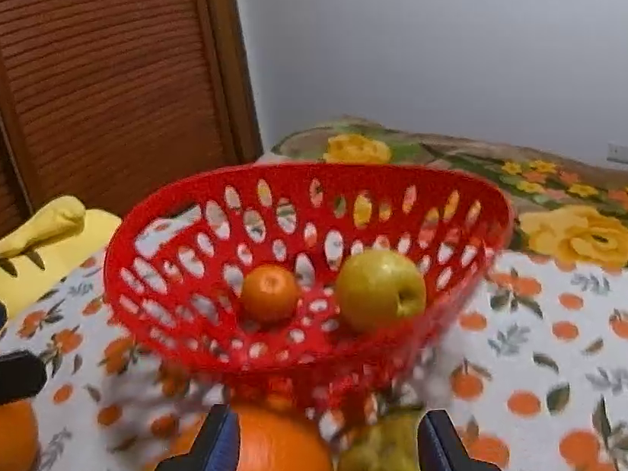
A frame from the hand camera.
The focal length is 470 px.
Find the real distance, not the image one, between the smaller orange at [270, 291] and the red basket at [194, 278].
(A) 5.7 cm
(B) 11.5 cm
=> (A) 5.7 cm
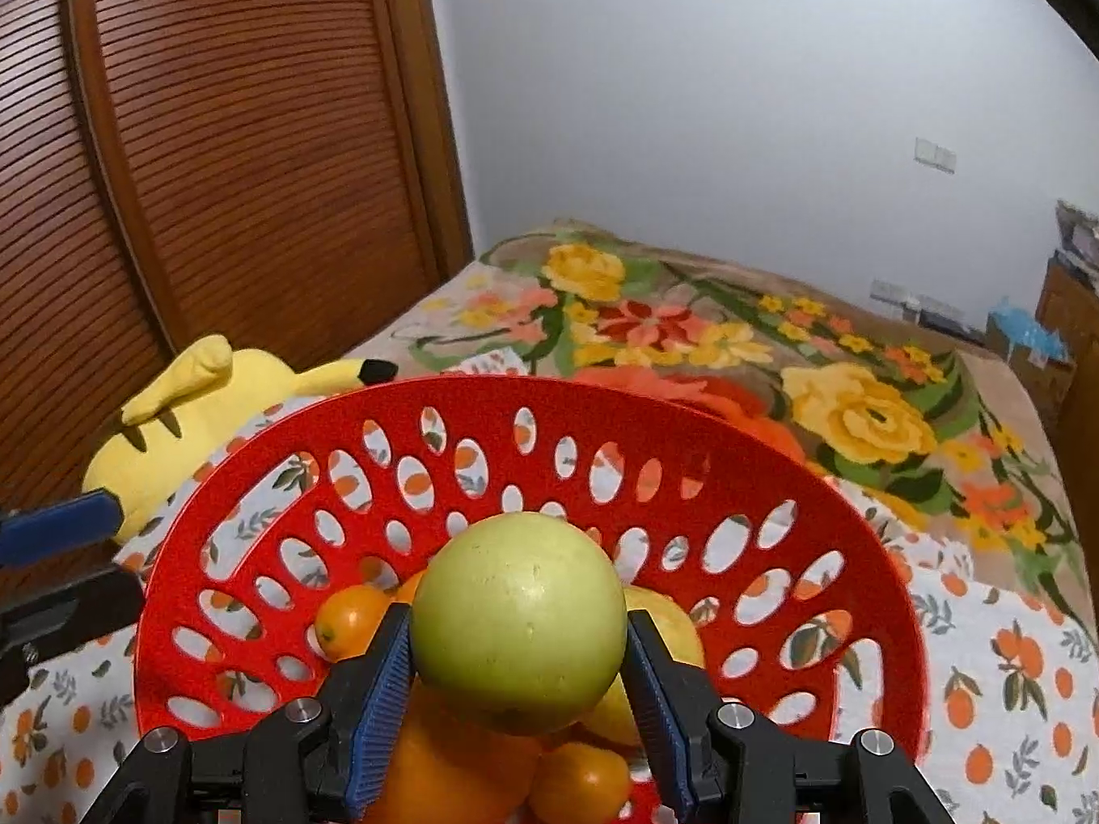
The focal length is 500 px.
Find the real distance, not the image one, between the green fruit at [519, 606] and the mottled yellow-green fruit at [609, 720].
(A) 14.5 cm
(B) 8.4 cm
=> (B) 8.4 cm
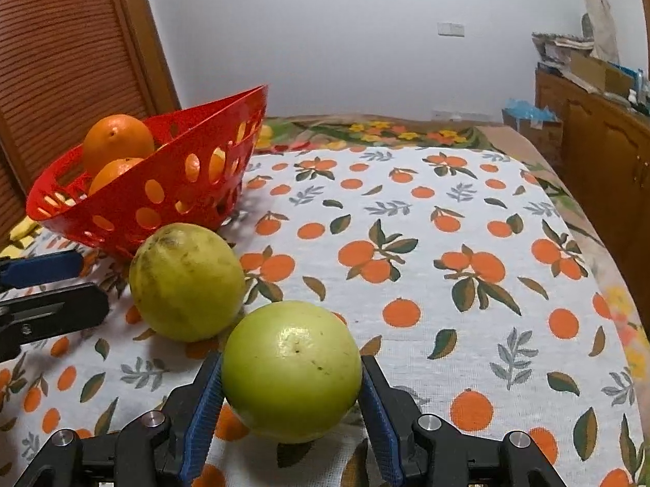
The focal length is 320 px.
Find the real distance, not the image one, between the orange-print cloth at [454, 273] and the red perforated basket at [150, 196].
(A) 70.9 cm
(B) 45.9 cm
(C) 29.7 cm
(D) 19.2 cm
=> (D) 19.2 cm
